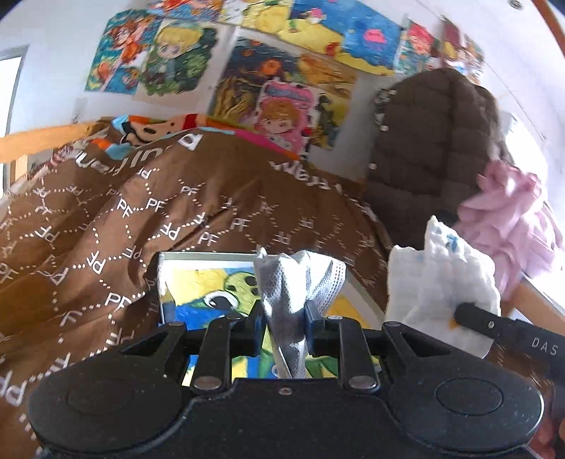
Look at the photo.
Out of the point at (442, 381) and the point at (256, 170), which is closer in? The point at (442, 381)
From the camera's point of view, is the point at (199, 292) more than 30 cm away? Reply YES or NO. YES
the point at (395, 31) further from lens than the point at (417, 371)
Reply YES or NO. YES
